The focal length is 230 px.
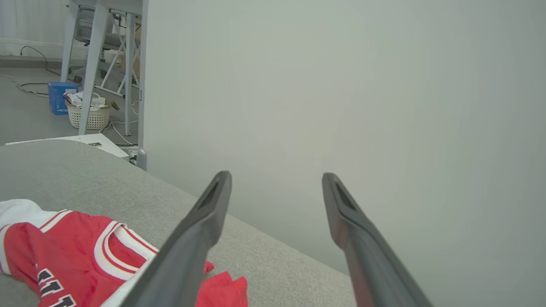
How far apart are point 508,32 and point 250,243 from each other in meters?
0.55

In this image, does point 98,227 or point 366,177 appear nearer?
point 98,227

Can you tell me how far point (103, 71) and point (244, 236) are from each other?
284.9cm

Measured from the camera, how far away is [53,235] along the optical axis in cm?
28.4

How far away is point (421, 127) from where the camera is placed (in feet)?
1.47

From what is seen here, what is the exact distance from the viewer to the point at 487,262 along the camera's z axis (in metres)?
0.45

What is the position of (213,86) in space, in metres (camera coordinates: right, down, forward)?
(-0.163, -0.184, 0.627)

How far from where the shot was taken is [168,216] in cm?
39.6

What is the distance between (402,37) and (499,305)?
0.59m

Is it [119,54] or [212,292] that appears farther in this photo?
[119,54]

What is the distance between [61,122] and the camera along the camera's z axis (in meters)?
1.35

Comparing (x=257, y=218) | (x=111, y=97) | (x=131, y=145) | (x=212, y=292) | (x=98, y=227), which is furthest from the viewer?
(x=111, y=97)

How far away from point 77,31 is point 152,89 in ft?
6.71

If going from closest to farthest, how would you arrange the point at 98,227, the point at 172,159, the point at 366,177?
1. the point at 98,227
2. the point at 366,177
3. the point at 172,159

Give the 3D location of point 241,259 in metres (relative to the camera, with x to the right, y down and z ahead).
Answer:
(-0.049, 0.166, 0.355)

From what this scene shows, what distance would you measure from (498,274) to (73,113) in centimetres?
191.4

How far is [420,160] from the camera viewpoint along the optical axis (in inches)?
18.13

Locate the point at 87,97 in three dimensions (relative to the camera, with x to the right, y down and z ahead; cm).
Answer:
(-90.0, -27.2, 107.8)

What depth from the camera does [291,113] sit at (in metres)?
0.55

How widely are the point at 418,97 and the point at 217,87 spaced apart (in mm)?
470

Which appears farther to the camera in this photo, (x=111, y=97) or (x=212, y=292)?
(x=111, y=97)

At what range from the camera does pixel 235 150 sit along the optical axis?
64.6 centimetres

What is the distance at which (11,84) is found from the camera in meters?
1.71
